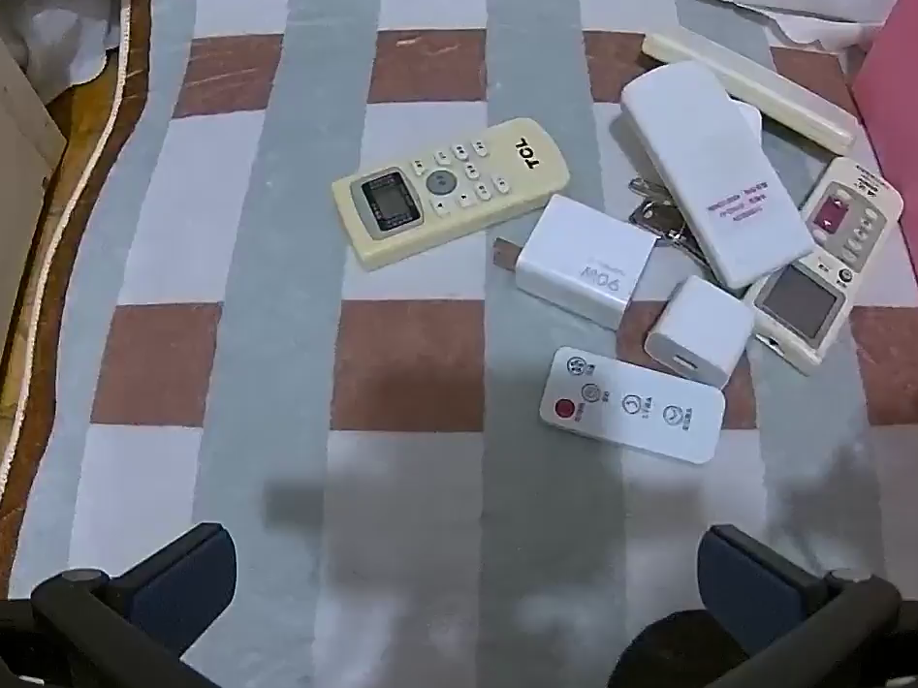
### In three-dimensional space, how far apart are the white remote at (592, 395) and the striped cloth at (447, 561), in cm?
10.0

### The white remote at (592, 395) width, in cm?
3.8

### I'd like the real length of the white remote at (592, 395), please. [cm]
8.4

